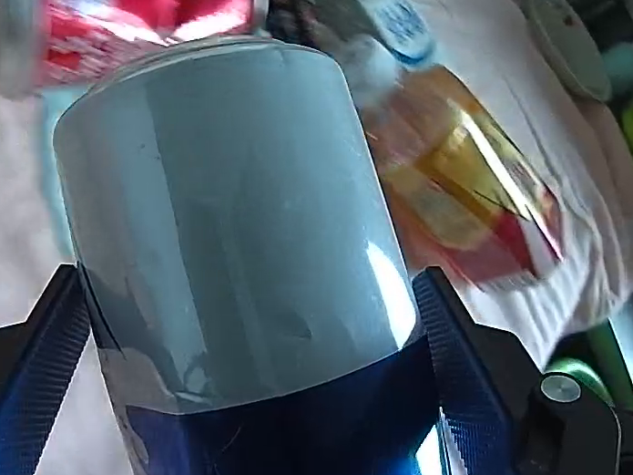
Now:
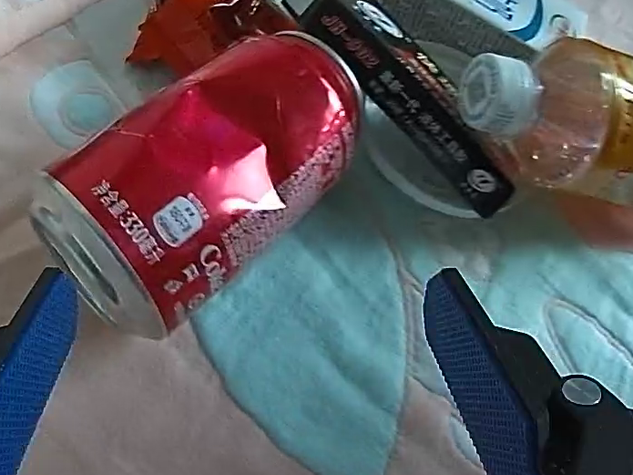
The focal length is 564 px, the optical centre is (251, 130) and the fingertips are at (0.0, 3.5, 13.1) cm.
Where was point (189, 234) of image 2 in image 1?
[92, 14]
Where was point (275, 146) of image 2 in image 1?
[184, 3]
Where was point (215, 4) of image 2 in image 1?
out of view
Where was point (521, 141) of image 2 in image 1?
[366, 115]
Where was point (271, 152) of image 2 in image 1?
[179, 6]
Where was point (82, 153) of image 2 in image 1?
out of view
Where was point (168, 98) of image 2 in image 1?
out of view
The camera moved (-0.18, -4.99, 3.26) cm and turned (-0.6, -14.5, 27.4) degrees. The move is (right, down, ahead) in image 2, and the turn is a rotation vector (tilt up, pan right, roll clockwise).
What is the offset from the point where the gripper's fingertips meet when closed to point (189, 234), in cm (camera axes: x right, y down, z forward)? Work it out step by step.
In image 1: (92, 14)
Lens distortion: small
Without the rotation = (92, 14) rotated by (0.6, 14.5, -27.4) degrees = (199, 63)
Parallax in y = 63 - 234 = -171 px
Pixels from centre = 63 - 130 = -67 px
Depth = (focal length * move down - pixels from centre * move ahead) / parallax = (564 * (-4.99) - (-67) * 3.26) / (-171) = (-2814.36 - (-218.42)) / (-171) = -2595.94 / (-171) = 15.2 cm
Right of the camera = (x - centre x) * depth / focal length = (189 - 251) * 15.2 / 564 = -1.7 cm
Down from the camera = (y - centre y) * depth / focal length = (234 - 130) * 15.2 / 564 = 2.8 cm
Offset = (right, down, depth) - fingertips = (-1.7, 2.8, 15.2) - (0.0, 3.5, 13.1) = (-1.7, -0.7, 2.1) cm
Is that point where the fingertips would close? no
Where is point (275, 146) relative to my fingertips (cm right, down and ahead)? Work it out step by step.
In image 1: (184, 3)
Lens distortion: small
Without the rotation = (184, 3) rotated by (0.6, 14.5, -27.4) degrees = (270, 10)
Parallax in y = 10 - 146 = -136 px
Pixels from centre = 10 - 130 = -120 px
Depth = (focal length * move down - pixels from centre * move ahead) / parallax = (564 * (-4.99) - (-120) * 3.26) / (-136) = (-2814.36 - (-391.2)) / (-136) = -2423.16 / (-136) = 17.8 cm
Right of the camera = (x - centre x) * depth / focal length = (275 - 251) * 17.8 / 564 = 0.8 cm
Down from the camera = (y - centre y) * depth / focal length = (146 - 130) * 17.8 / 564 = 0.5 cm
Offset = (right, down, depth) - fingertips = (0.8, 0.5, 17.8) - (0.0, 3.5, 13.1) = (0.8, -3.0, 4.7) cm
Is that point where the fingertips would close? no
